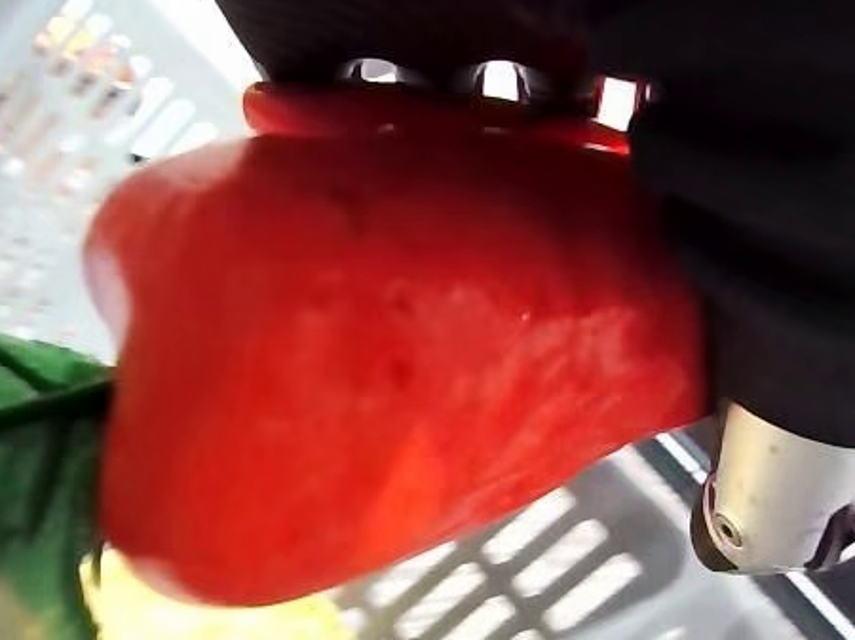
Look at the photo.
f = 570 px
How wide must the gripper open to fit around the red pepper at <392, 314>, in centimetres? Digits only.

6.5

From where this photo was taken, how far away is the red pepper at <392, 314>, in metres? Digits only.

0.057

